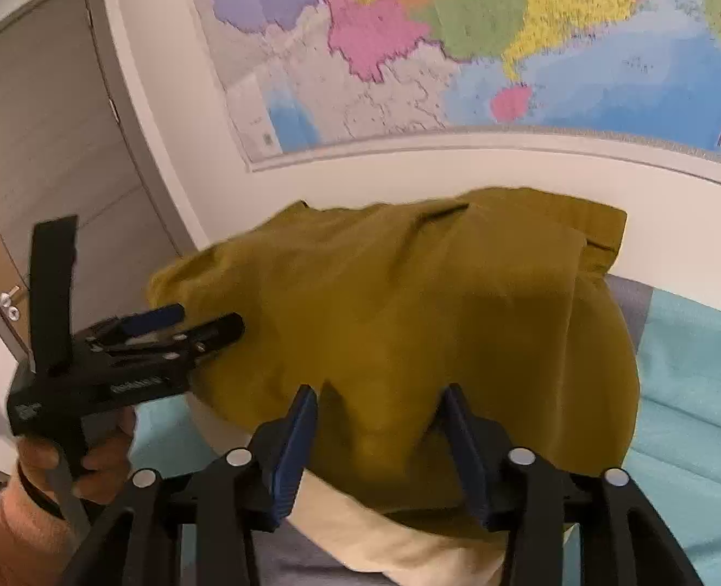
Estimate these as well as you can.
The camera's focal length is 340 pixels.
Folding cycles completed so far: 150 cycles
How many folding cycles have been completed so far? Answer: 150 cycles
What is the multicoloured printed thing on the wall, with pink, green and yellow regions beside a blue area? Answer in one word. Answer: Map
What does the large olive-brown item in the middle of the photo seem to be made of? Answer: Soft fabric
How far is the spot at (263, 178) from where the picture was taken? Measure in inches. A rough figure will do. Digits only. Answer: 21
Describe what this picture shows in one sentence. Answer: A large olive-brown cloth item is held up by black grippers, one of them gripped by a person's hand, in front of a wall with a colourful map.
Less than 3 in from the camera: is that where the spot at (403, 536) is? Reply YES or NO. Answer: NO
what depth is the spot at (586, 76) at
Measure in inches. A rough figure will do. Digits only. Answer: 5
